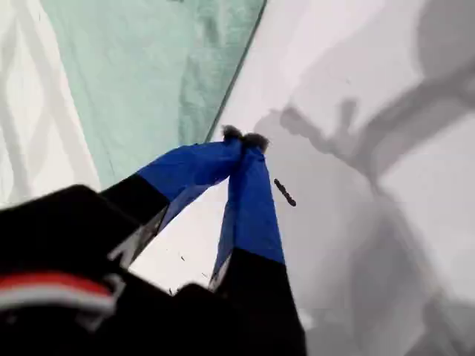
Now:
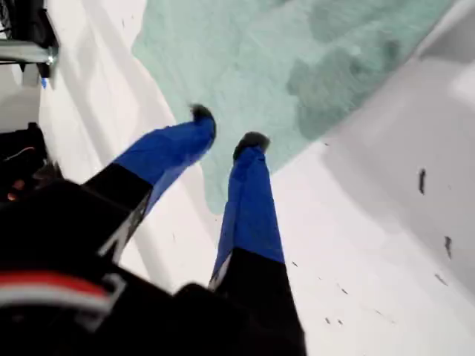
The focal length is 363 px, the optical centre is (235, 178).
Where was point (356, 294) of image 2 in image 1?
[192, 257]
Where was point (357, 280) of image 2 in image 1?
[193, 243]
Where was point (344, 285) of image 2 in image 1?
[184, 249]
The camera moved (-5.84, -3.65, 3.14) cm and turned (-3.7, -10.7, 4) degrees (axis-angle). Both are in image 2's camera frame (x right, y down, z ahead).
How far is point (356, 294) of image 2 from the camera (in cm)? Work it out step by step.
In image 1: (192, 257)
Lens distortion: small
Without the rotation = (192, 257) rotated by (3.7, 10.7, -4) degrees = (265, 233)
Disparity in x = 265 - 356 = -91 px
Pixels from centre = 265 - 235 = 30 px
Depth = (focal length * move right - pixels from centre * move ahead) / disparity = (363 * (-5.84) - 30 * 3.14) / (-91) = (-2119.92 - 94.2) / (-91) = -2214.12 / (-91) = 24.3 cm
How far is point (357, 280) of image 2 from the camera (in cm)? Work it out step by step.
In image 1: (193, 243)
Lens distortion: small
Without the rotation = (193, 243) rotated by (3.7, 10.7, -4) degrees = (265, 219)
Disparity in x = 265 - 357 = -92 px
Pixels from centre = 265 - 235 = 30 px
Depth = (focal length * move right - pixels from centre * move ahead) / disparity = (363 * (-5.84) - 30 * 3.14) / (-92) = (-2119.92 - 94.2) / (-92) = -2214.12 / (-92) = 24.1 cm
